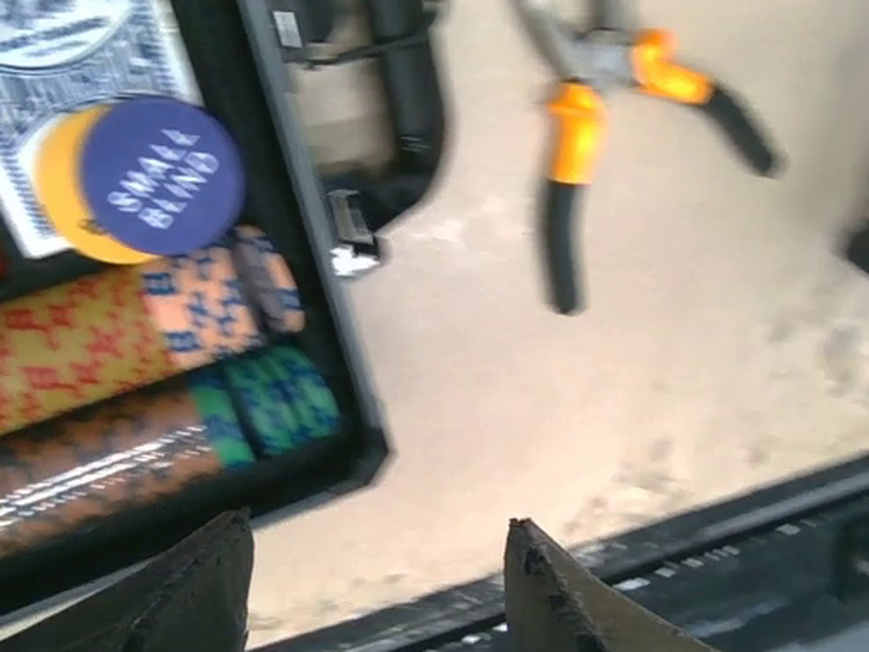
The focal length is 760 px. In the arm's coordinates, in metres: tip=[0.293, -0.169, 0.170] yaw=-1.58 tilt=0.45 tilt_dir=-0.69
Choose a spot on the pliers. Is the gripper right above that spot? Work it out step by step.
Pliers: at (607, 57)
Where the gripper would land: (285, 312)
Gap right in the picture ≈ 0.129 m
Gap up in the picture ≈ 0.073 m
Picture right, in the arm's axes = (cos(yaw), sin(yaw)) = (cos(-1.58), sin(-1.58)) = (-0.009, -1.000)
Picture up, in the arm's axes = (-sin(yaw), cos(yaw)) = (1.000, -0.009)
Move = gap right * picture right + gap up * picture up = 0.129 * (-0.009, -1.000) + 0.073 * (1.000, -0.009) = (0.072, -0.130) m
New position = tip + move = (0.293, -0.169) + (0.072, -0.130) = (0.365, -0.299) m
Length of the move = sqrt(0.072^2 + (-0.130)^2) = 0.149 m
Lined up (within 0.02 m)? 0.149 >= 0.02, so no
